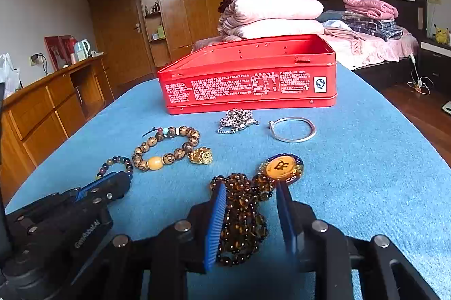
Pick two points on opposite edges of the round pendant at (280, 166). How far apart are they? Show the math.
Physical span: about 3.2 cm
Edge pixels: (263, 162), (303, 172)
Span in pixels = sqrt((303 - 263)^2 + (172 - 162)^2) = 41 px
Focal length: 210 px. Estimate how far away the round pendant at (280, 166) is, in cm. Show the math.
Depth = focal length * physical span / span in pixels = 210 * 3.2 / 41 = 16.4 cm
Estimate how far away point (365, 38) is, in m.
1.243
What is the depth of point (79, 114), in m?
1.059
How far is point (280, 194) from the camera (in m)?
0.108
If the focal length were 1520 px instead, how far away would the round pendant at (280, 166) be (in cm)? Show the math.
Depth = focal length * physical span / span in pixels = 1520 * 3.2 / 41 = 118.6 cm
